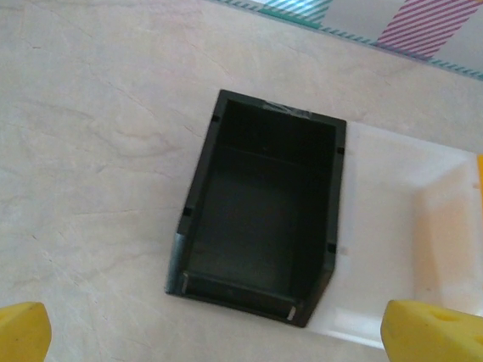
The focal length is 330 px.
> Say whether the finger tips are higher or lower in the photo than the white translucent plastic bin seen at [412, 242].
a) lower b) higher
a
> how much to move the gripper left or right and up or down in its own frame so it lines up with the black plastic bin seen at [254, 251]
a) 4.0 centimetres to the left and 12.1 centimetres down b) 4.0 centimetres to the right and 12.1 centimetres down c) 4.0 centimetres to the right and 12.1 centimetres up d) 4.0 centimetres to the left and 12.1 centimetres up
b
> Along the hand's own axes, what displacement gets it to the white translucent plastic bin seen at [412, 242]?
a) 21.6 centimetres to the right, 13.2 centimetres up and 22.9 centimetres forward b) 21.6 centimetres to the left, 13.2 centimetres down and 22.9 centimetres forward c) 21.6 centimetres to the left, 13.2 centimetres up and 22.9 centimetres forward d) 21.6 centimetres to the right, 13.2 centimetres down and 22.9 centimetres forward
d
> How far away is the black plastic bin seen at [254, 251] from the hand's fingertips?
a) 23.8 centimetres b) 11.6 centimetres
a
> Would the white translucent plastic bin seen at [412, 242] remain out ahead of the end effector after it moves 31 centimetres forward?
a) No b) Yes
a
